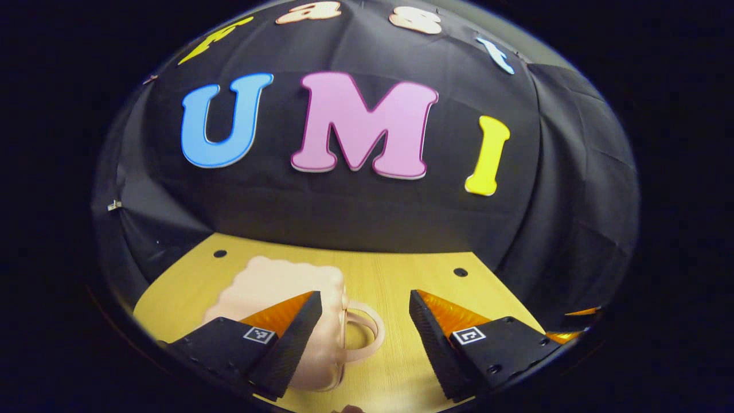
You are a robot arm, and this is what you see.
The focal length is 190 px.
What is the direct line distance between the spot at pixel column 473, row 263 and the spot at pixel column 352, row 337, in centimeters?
58 cm
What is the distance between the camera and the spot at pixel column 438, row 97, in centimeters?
38 cm
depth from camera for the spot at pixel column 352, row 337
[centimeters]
31 cm
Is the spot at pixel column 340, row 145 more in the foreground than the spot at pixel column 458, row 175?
Yep
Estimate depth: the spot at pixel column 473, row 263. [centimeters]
64 cm
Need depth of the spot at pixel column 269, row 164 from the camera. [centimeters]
42 cm
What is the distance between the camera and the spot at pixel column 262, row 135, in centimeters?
37 cm
